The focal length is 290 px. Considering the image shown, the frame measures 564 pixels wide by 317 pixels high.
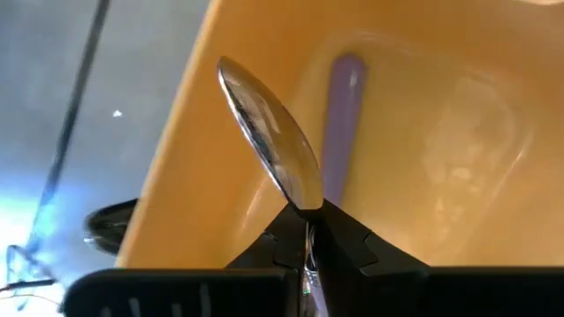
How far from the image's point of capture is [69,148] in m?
0.246

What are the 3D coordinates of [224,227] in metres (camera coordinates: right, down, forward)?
(-0.034, 0.042, 0.173)

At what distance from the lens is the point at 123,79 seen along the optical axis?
21.7 centimetres

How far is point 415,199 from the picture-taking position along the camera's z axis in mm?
146

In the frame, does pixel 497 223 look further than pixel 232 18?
Yes

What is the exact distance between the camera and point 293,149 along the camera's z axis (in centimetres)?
7.5

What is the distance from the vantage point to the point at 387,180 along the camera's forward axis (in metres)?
0.150

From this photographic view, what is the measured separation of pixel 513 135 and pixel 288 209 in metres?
0.118

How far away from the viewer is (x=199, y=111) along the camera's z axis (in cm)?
11.3

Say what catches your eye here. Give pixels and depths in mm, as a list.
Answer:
- lavender handle [339, 114]: 149 mm

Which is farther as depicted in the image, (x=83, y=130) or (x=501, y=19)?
(x=83, y=130)

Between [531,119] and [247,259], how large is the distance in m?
0.146

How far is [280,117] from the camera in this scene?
74 millimetres

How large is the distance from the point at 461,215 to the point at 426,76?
71 mm

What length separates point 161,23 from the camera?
0.659 ft

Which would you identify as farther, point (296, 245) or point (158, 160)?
point (158, 160)

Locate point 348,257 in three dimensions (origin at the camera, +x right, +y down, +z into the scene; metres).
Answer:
(0.015, 0.022, 0.064)

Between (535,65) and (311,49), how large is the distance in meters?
0.103
